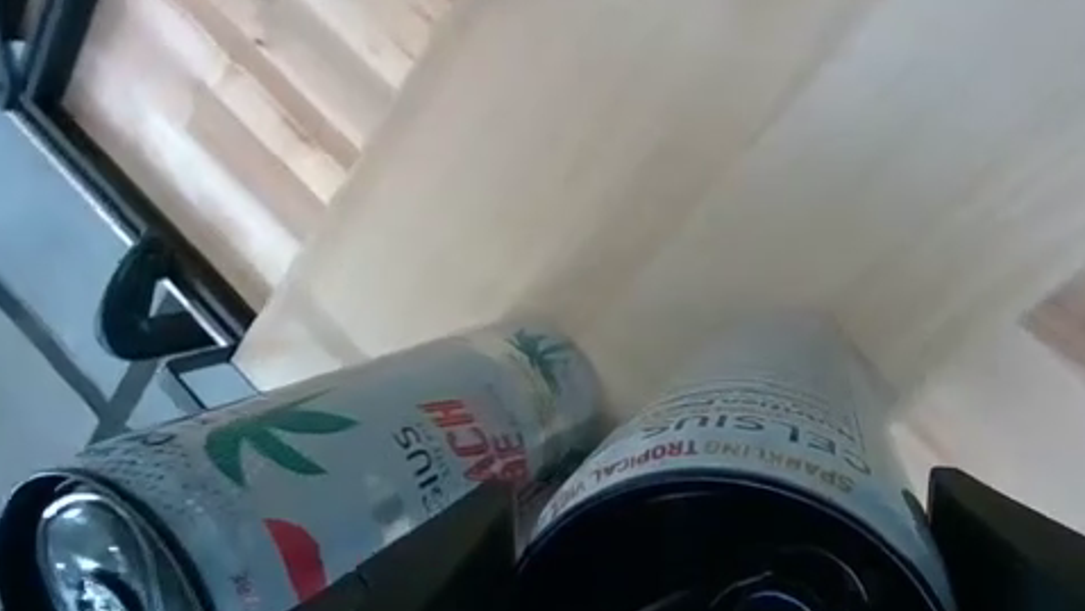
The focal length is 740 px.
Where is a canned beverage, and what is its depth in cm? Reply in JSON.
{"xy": [212, 514], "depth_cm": 11.8}
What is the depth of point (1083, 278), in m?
0.32
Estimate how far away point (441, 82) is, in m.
0.25
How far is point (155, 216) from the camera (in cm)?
49.1
